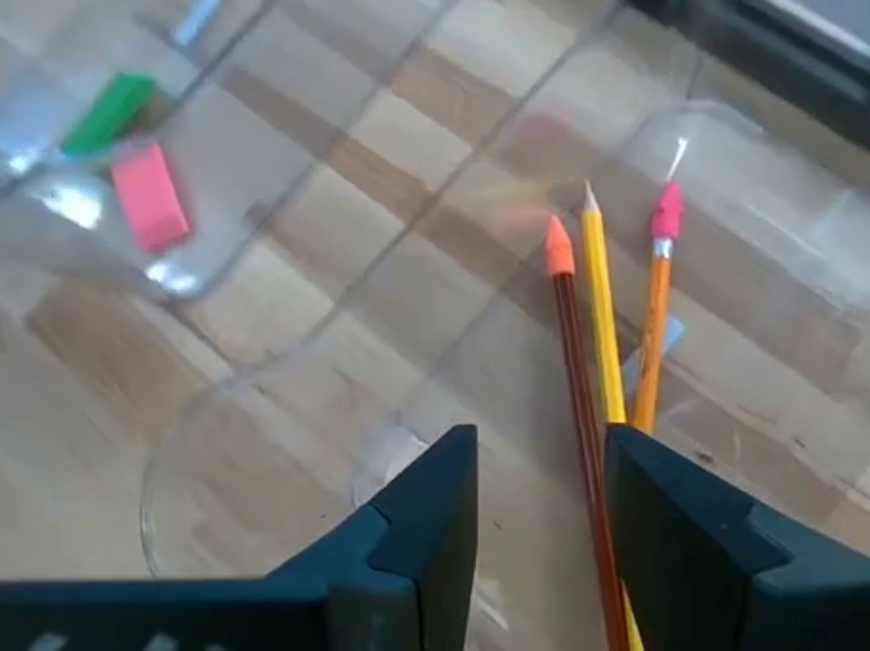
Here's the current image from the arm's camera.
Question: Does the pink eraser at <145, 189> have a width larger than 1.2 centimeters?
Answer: Yes.

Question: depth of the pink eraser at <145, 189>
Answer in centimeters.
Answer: Around 26.5 centimeters.

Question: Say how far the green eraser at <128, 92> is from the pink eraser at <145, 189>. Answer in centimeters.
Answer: Around 4.7 centimeters.

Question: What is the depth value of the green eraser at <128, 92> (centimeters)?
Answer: Around 27.2 centimeters.

